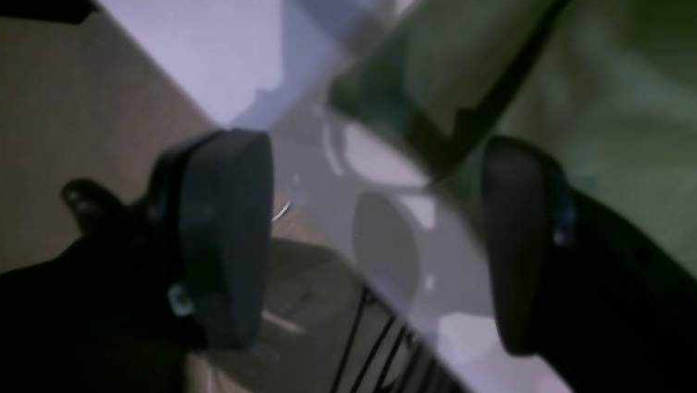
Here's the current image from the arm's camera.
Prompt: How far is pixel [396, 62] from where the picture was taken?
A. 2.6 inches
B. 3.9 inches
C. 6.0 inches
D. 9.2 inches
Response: C. 6.0 inches

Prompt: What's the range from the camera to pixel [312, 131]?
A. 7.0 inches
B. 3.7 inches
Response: A. 7.0 inches

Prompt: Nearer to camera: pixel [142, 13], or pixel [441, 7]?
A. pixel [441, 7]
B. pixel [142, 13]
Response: A. pixel [441, 7]

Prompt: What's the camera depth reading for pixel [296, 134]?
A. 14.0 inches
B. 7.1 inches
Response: B. 7.1 inches

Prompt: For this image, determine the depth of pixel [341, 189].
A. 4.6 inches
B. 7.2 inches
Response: B. 7.2 inches

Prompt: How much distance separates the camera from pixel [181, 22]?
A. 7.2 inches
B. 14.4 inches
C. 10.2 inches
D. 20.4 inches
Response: A. 7.2 inches

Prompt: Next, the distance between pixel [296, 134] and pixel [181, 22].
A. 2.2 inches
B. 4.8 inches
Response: A. 2.2 inches

